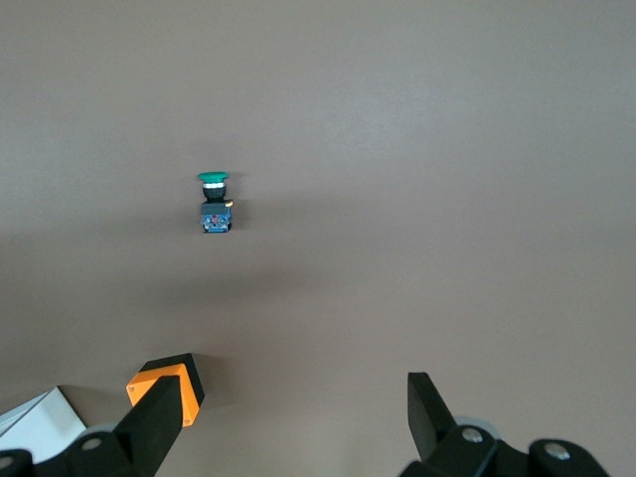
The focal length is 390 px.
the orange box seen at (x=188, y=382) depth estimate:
54.2 cm.
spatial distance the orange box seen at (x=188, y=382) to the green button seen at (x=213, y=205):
25.4 cm.
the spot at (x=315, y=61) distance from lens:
49.0 cm.
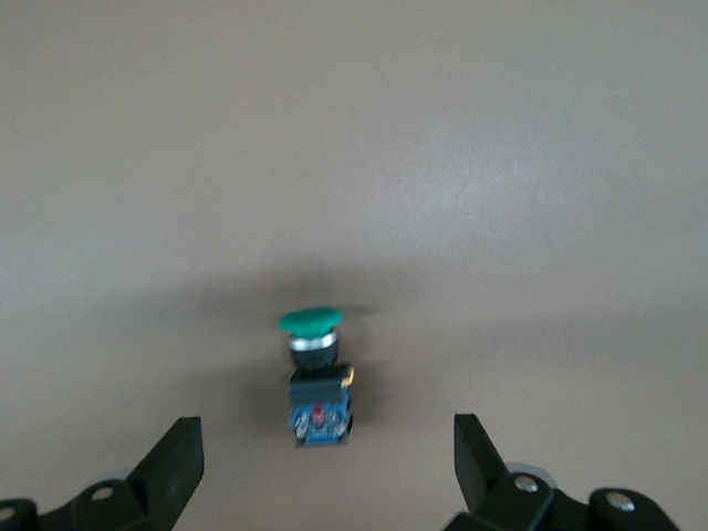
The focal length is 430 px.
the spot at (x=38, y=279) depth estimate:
29.0 cm.
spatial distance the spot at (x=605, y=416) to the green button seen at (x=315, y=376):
18.7 cm.
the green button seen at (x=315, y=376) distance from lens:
26.1 cm.
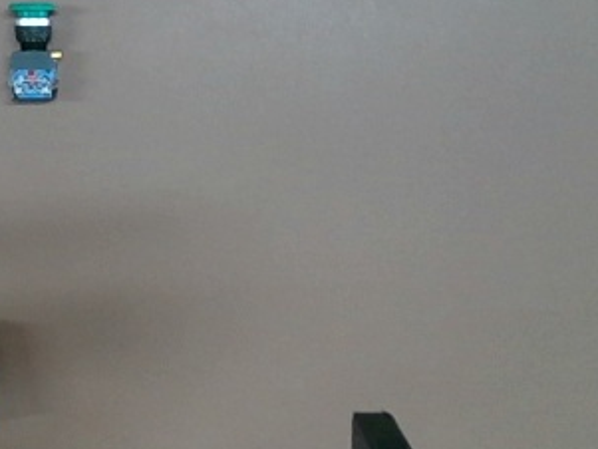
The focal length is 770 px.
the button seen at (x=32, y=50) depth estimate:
59.2 cm.
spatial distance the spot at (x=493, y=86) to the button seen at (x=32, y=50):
38.6 cm.
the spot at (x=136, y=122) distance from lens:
62.9 cm.
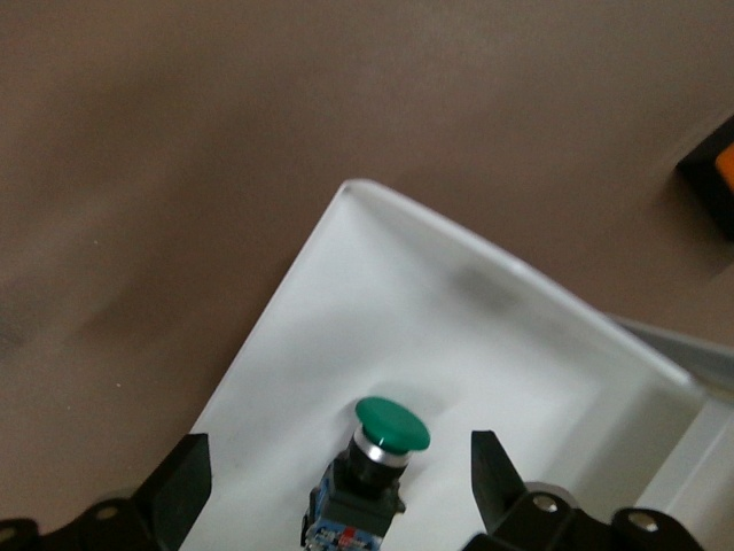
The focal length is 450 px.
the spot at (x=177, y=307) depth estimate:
29.1 cm.
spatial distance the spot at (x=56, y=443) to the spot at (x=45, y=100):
22.1 cm.
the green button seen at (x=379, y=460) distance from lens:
25.7 cm.
